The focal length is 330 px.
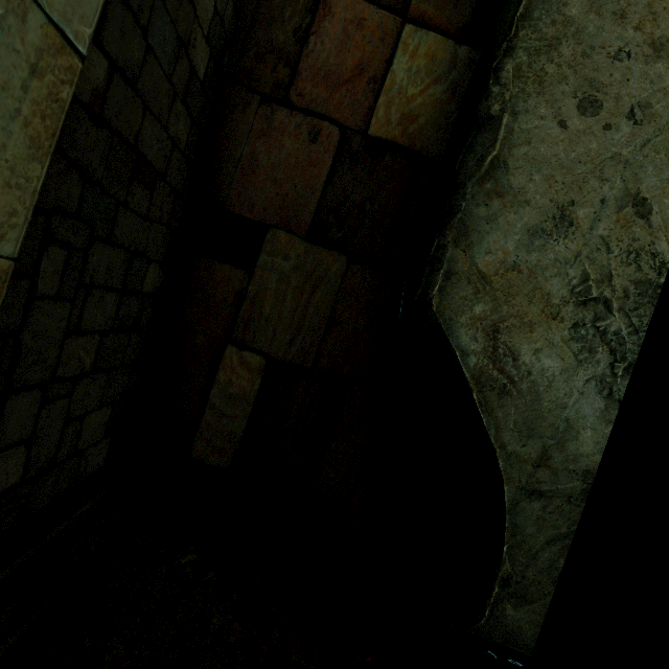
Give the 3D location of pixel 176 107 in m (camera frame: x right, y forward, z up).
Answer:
(-1.17, 2.47, 1.68)

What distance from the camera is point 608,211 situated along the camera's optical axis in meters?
2.57

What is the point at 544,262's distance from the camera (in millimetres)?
2645

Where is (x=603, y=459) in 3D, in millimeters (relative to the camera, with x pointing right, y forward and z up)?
(1040, 1292, -482)

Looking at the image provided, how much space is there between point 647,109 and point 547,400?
2.36m

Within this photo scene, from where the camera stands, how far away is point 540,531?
2.79 meters

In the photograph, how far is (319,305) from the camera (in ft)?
10.6

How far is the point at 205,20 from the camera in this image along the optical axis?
254cm

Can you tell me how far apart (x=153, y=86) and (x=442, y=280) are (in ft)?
7.98

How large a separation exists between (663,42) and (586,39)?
54 centimetres

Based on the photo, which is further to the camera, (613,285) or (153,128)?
(613,285)

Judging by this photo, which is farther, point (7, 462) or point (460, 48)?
point (460, 48)

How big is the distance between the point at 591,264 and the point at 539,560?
2488 mm

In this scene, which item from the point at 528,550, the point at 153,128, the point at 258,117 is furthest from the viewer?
the point at 258,117

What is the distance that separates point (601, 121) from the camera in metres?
2.60

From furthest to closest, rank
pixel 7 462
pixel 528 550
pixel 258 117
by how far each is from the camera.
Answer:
pixel 258 117
pixel 528 550
pixel 7 462

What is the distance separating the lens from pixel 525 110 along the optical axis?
2678mm

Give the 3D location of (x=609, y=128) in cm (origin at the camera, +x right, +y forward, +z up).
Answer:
(213, 259, 160)

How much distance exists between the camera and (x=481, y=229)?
2719 millimetres

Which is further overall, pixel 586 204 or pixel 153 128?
pixel 586 204

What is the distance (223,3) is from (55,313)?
2819 millimetres

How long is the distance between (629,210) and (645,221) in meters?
0.15

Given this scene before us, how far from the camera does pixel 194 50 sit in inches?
99.3
